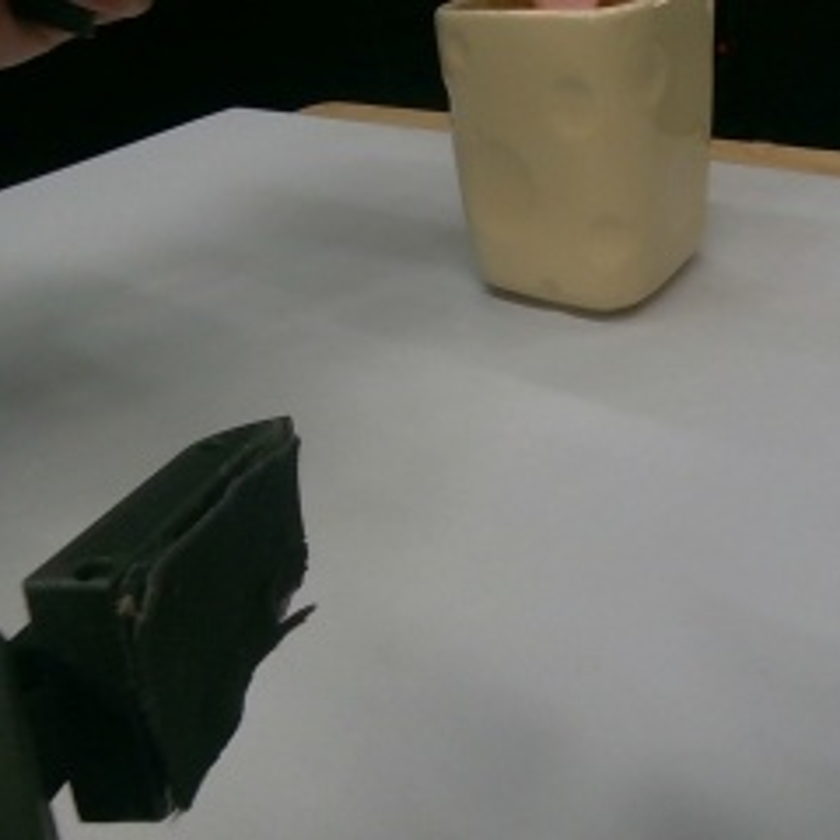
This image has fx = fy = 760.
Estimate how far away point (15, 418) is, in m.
0.288
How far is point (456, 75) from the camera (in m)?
0.269
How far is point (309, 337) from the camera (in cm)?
31.4
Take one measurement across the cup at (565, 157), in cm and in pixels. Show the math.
Real size ≈ 9.9 cm
Opposite edges: (456, 157), (708, 157)
Apparent size = 708 - 456 = 252 px
